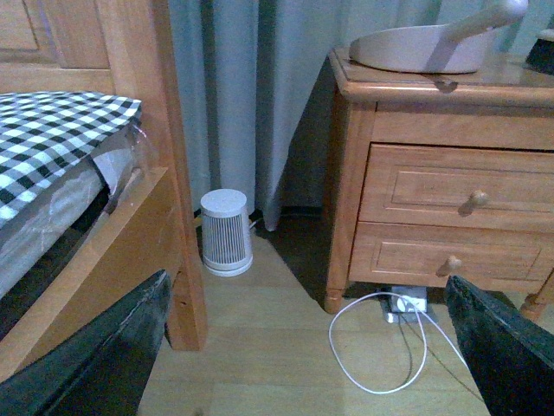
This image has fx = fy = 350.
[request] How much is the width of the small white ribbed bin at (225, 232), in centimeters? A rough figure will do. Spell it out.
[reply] twelve centimetres
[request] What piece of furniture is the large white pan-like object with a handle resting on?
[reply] The wooden dresser
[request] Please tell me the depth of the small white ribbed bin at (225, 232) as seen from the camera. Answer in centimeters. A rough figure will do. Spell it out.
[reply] eighty-seven centimetres
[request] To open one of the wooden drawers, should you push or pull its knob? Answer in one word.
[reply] Pull
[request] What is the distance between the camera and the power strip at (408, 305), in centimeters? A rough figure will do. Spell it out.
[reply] seventy-nine centimetres
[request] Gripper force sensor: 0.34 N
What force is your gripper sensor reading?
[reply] 0.34 N
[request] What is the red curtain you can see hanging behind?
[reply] The curtain is blue, not red.
